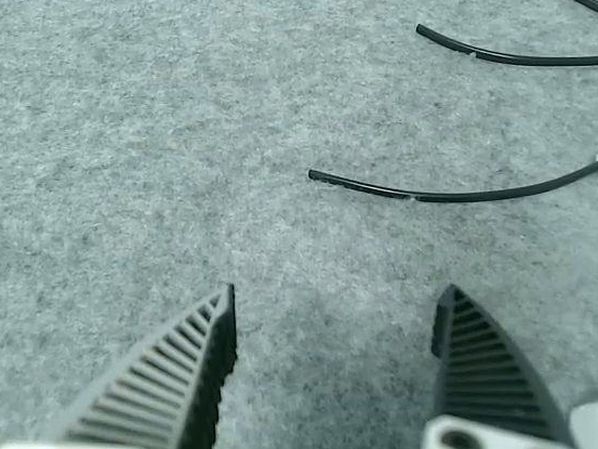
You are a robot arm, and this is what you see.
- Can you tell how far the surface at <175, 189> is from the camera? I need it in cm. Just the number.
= 21.9
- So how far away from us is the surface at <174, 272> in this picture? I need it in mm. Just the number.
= 199
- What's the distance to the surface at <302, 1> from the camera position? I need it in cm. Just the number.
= 29.2
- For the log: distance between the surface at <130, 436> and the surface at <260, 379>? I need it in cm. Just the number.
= 10.2
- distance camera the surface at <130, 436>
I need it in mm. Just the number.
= 78
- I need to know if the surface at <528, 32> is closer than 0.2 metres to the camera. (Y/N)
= N.
